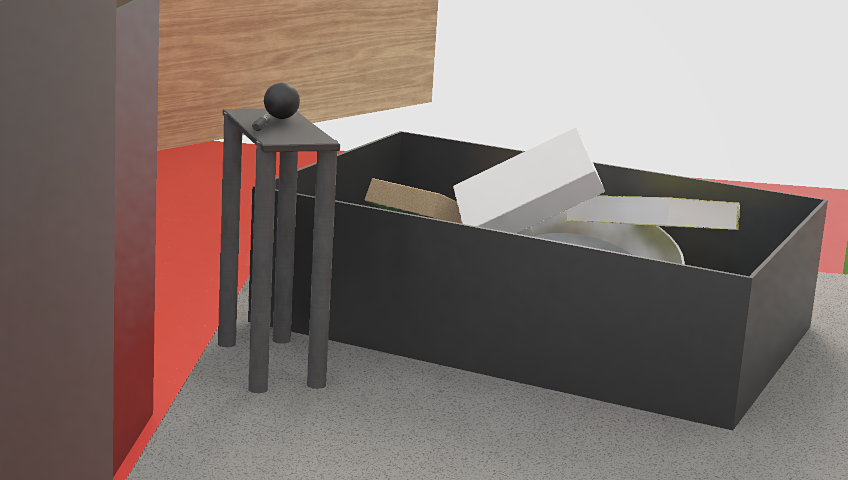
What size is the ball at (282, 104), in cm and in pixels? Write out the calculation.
Real size ≈ 3.8 cm
Opposite edges: (282, 83), (282, 118)
Size in the image = 118 - 83 = 35 px
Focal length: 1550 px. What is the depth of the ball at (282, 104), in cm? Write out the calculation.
Distance = focal length * real size / size in the image = 1550 * 3.8 / 35 = 168.3 cm
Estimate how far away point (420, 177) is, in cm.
218.6
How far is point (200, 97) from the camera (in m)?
6.58
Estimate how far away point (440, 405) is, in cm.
166.6
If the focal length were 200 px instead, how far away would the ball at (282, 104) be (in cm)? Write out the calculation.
Distance = focal length * real size / size in the image = 200 * 3.8 / 35 = 21.7 cm
